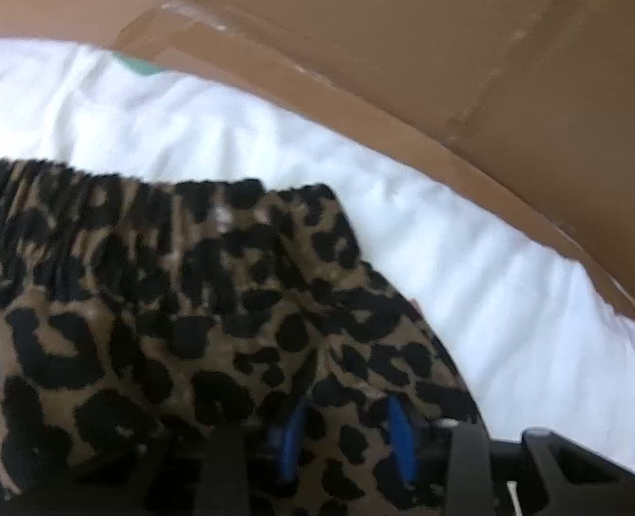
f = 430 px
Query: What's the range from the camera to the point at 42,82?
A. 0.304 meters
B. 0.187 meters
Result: B
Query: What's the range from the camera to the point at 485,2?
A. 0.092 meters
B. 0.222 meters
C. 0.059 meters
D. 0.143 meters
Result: D
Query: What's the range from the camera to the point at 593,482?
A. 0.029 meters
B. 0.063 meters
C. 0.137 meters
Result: B
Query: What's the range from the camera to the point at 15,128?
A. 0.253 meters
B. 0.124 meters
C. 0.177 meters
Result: C
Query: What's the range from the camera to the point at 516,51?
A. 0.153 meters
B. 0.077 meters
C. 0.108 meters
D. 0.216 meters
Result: A
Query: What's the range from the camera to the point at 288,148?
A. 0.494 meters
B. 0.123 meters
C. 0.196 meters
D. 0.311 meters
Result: C
